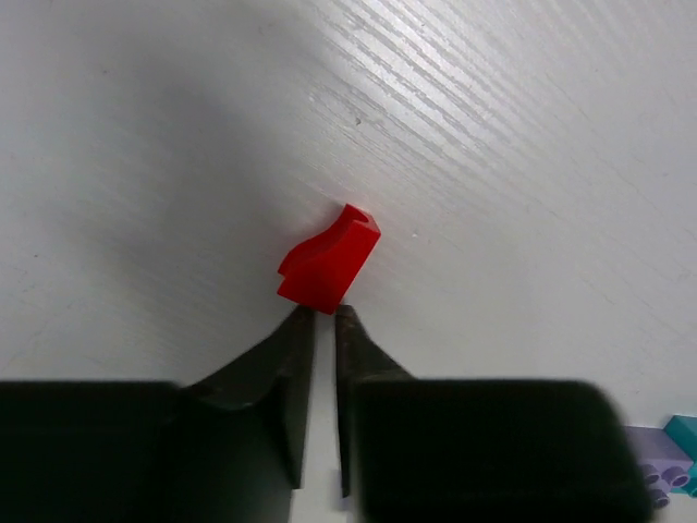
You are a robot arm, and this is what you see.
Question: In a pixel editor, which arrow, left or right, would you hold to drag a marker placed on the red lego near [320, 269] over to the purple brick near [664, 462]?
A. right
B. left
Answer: A. right

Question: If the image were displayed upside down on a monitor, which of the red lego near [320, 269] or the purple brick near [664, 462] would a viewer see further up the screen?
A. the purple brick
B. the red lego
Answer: A. the purple brick

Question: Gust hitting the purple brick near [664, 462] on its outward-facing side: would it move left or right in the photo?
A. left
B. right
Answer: A. left

